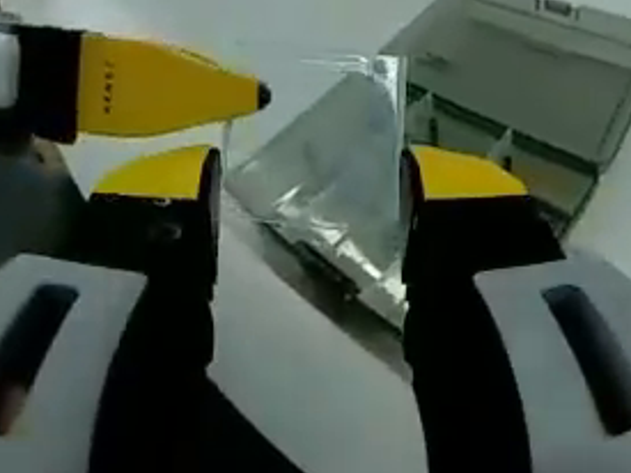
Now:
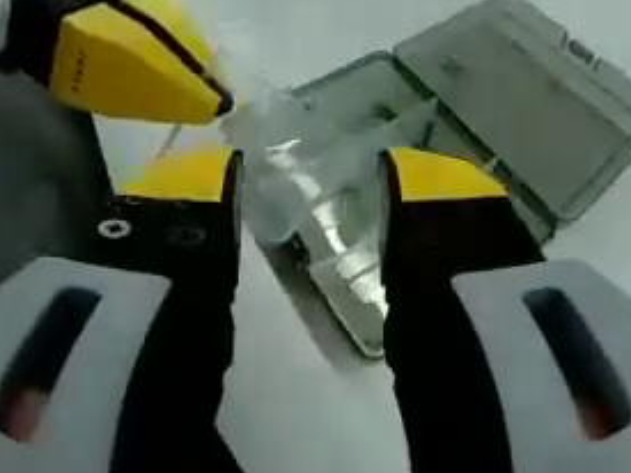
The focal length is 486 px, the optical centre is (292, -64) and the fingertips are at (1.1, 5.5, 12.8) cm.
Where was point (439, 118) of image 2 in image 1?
[438, 111]
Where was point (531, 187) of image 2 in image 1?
[554, 144]
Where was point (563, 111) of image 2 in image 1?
[557, 67]
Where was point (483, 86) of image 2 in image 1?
[470, 69]
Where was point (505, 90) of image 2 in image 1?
[494, 67]
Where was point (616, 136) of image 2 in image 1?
[619, 74]
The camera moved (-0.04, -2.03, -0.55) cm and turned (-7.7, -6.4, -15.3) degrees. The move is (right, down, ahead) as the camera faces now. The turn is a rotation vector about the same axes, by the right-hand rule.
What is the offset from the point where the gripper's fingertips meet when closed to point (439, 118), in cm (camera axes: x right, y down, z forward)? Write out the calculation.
In image 1: (438, 111)
Lens distortion: large, but it mostly cancels out here
With the camera's turn undone = (438, 111) rotated by (7.7, 6.4, 15.3) degrees = (448, 84)
Parallax in y = 84 - 118 = -34 px
Pixels from centre = 84 - (-64) = 148 px
Depth = (focal length * move down - pixels from centre * move ahead) / parallax = (486 * (-2.03) - 148 * (-0.55)) / (-34) = (-986.58 - (-81.4)) / (-34) = -905.18 / (-34) = 26.6 cm
Right of the camera ~ 8.8 cm
Down from the camera ~ 10.8 cm
Offset = (right, down, depth) - fingertips = (8.8, 10.8, 26.6) - (1.1, 5.5, 12.8) = (7.7, 5.3, 13.8) cm
Is that point where the fingertips would close? no
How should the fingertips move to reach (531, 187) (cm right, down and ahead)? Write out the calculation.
In image 1: (554, 144)
Lens distortion: too large to triangulate
Depth ~ 21.1 cm
Right of the camera ~ 12.7 cm
Down from the camera ~ 13.3 cm
Offset = (right, down, depth) - fingertips = (12.7, 13.3, 21.1) - (1.1, 5.5, 12.8) = (11.6, 7.8, 8.3) cm
Is that point where the fingertips would close? no
